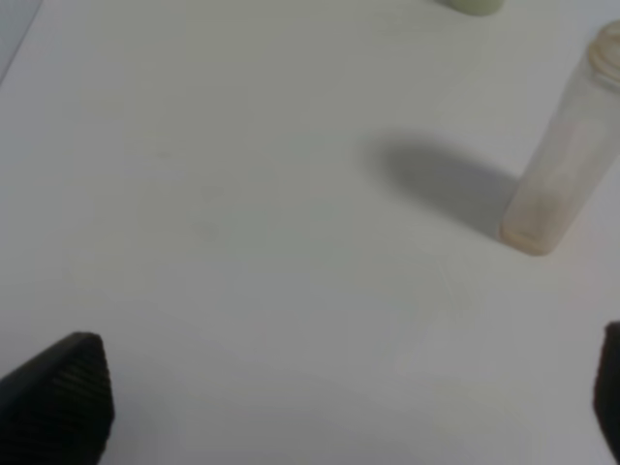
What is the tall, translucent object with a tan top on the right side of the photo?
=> It appears to be a clear cylindrical container, such as a bottle or jar, with a tan cap.
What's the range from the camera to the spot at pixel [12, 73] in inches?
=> About 18.4 in.
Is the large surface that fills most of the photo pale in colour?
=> Yes, it is pale.
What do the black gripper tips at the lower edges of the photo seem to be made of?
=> They seem to be made of a dark rubber or plastic.
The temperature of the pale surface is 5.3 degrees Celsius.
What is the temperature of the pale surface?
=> 5.3 degrees Celsius.
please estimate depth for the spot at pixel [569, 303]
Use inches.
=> About 15.1 in.
